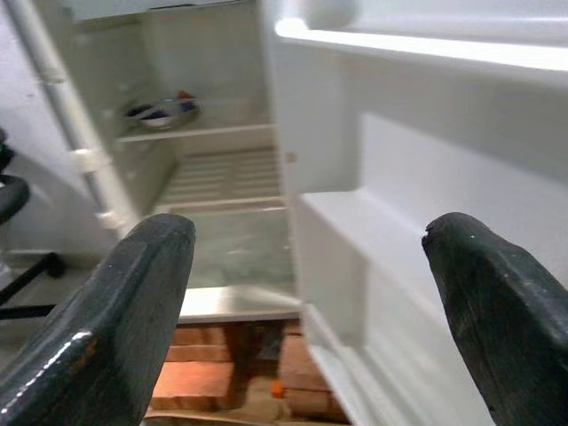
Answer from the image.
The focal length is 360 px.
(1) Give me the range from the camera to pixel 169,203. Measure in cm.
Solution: About 75.3 cm from the camera.
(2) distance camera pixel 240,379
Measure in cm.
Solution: About 89.6 cm.
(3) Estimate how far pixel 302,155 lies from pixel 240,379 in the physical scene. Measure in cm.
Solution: approx 67.9 cm
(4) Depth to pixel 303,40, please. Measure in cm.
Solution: I'd estimate 35.8 cm.
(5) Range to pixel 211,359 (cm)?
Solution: Around 88.4 cm.
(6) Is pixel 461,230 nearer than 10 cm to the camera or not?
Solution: yep
